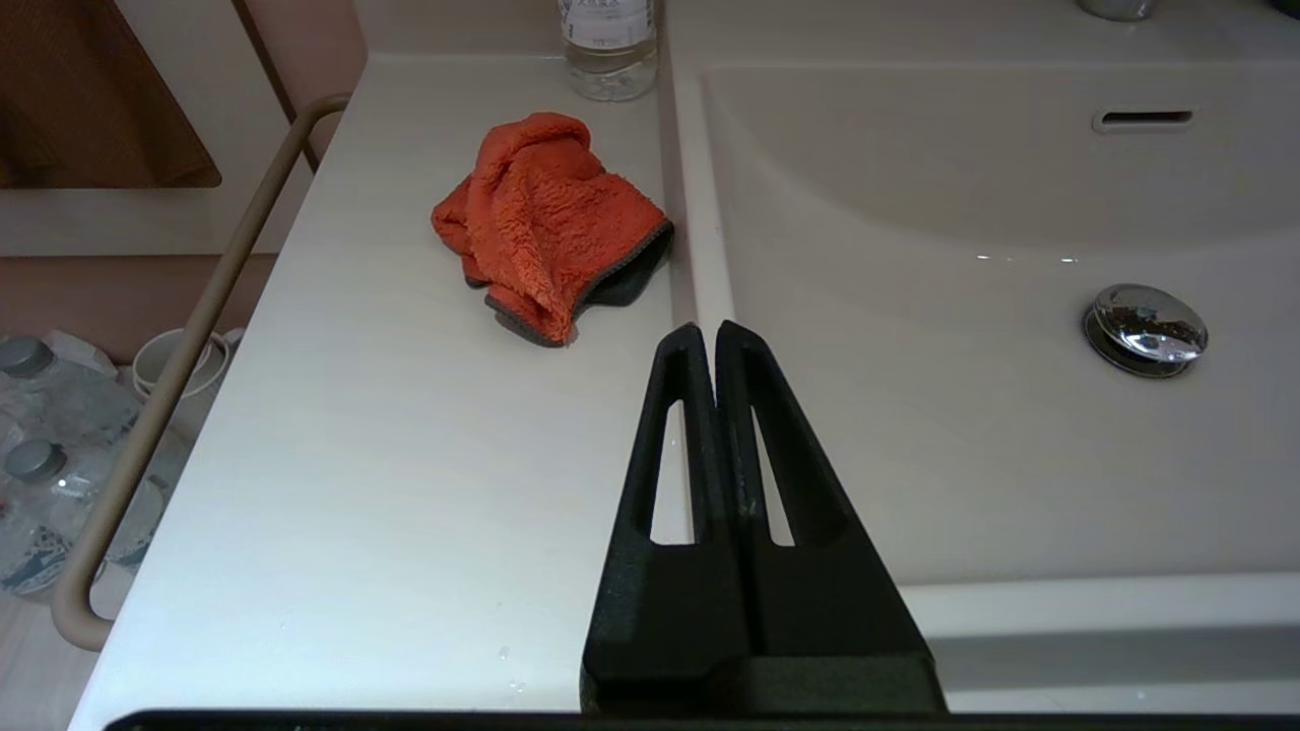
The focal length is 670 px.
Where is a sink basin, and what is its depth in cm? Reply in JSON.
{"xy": [965, 446], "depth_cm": 36.2}
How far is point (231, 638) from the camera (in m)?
0.244
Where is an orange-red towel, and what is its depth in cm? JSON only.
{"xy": [549, 223], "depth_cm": 32.8}
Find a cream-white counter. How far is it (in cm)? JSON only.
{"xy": [386, 436], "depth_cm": 30.1}
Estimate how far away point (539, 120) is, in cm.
34.5
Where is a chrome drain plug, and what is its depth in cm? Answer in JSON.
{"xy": [1146, 326], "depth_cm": 41.6}
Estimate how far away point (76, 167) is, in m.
0.571
